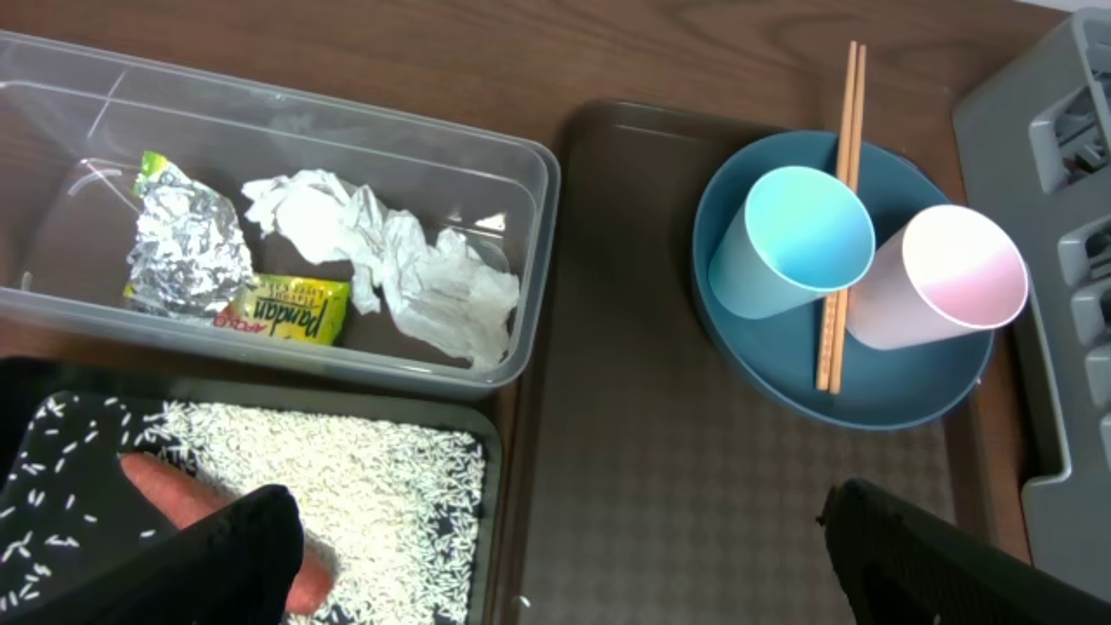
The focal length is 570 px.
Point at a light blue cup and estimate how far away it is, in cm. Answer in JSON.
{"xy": [795, 250], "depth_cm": 35.9}
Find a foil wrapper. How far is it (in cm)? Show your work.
Location: (191, 254)
Edges: (138, 233), (245, 243)
Span in the image = sqrt((245 - 138)**2 + (243 - 233)**2) = 107 px
True span ~ 6.1 cm
Depth = focal length * true span / span in the image = 570 * 6.1 / 107 = 32.5 cm
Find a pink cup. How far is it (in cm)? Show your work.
Location: (943, 289)
Edges: (919, 213), (945, 337)
Span in the image = sqrt((945 - 919)**2 + (337 - 213)**2) = 127 px
True span ~ 7.3 cm
Depth = focal length * true span / span in the image = 570 * 7.3 / 127 = 32.8 cm
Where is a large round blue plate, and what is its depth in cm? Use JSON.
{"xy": [905, 384], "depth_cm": 36.1}
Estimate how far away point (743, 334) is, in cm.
37.5
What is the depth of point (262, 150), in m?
0.322
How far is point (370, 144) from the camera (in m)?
0.306
